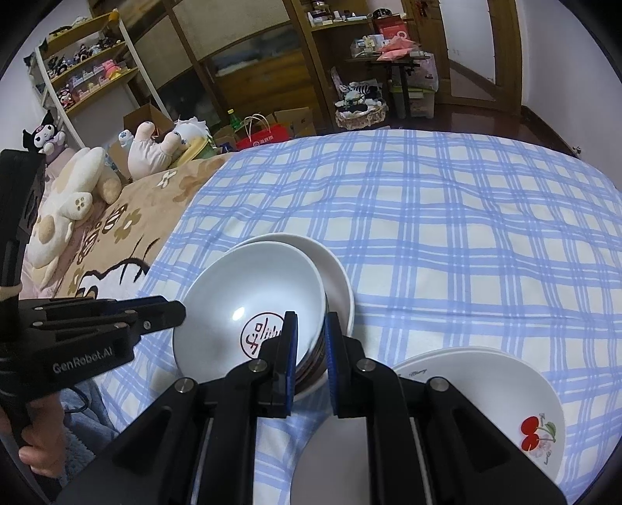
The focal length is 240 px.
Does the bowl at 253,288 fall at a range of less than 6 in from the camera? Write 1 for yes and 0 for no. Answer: 0
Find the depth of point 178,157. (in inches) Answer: 30.9 in
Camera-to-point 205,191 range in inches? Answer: 16.0 in
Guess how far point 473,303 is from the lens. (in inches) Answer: 6.2 in
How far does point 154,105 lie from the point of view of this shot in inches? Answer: 47.7 in
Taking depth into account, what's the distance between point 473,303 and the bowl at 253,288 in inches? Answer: 7.1 in
